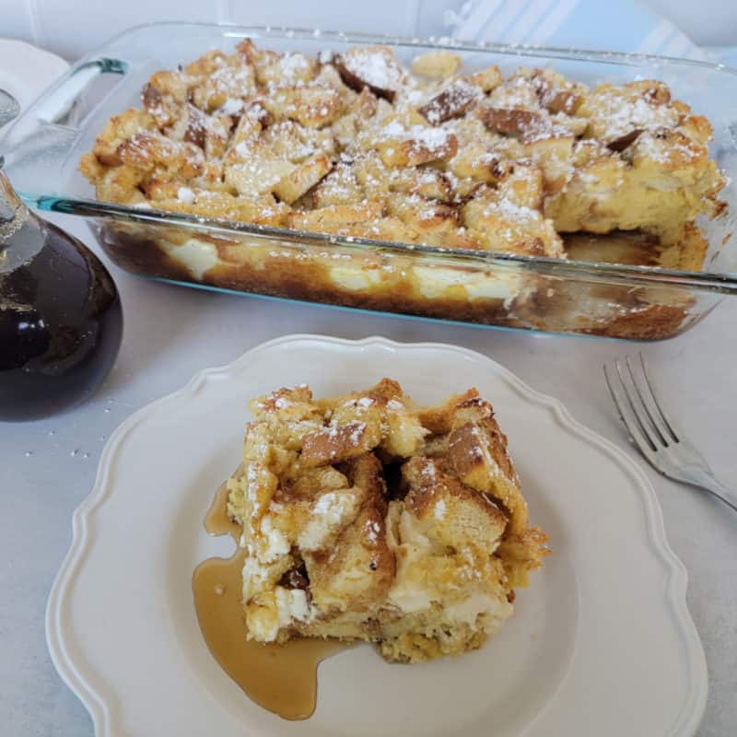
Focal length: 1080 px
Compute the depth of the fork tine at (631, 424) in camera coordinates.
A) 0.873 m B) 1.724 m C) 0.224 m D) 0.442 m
D

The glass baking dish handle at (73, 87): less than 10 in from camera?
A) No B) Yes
A

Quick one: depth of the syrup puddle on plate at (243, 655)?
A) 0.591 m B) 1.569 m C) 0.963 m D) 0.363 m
D

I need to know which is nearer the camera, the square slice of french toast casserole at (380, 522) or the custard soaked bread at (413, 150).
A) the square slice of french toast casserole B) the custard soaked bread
A

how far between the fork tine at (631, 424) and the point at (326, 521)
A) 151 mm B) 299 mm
A

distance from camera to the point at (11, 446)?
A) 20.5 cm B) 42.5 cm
B

